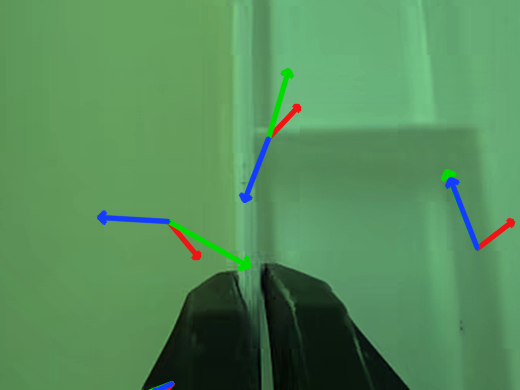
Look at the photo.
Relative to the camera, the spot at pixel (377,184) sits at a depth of 5 in.
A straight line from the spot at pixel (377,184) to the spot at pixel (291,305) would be 2 in long.
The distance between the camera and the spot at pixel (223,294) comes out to 3 in.
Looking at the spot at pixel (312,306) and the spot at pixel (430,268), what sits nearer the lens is the spot at pixel (312,306).
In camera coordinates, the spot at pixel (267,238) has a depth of 4 in.
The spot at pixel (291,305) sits 3 in from the camera.
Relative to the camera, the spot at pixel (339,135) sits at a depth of 5 in.
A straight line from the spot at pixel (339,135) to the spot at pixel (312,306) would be 2 in long.
